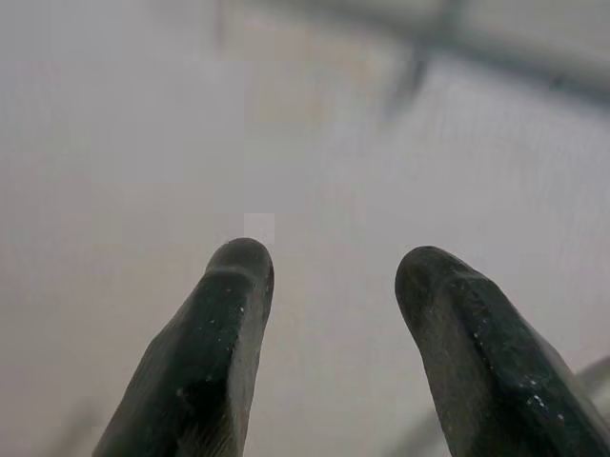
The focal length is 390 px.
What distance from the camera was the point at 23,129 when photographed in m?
0.185

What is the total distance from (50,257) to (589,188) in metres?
0.295

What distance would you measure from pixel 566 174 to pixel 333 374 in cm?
18.5

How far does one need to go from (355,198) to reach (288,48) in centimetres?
7.4

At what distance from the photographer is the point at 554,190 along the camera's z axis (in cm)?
17.3

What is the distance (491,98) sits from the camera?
0.153 m

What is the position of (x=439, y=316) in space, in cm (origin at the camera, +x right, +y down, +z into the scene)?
(2.7, 1.8, 7.8)

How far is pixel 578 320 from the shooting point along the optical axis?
8.56 inches

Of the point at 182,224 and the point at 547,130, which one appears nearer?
the point at 547,130

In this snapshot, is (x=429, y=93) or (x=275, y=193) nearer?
(x=429, y=93)

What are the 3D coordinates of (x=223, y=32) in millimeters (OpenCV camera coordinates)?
(-34, -78, 152)

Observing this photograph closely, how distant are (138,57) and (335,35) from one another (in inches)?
3.28

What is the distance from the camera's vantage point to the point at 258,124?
172 millimetres

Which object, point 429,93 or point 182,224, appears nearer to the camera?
point 429,93

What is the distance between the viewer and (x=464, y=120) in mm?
159

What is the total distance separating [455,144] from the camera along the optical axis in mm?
166

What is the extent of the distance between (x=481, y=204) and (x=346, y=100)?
8.1 cm

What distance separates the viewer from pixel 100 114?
177mm

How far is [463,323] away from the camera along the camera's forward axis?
6.8 centimetres

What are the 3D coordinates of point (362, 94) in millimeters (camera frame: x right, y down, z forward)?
(23, -56, 159)

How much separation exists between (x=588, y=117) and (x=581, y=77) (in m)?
0.018
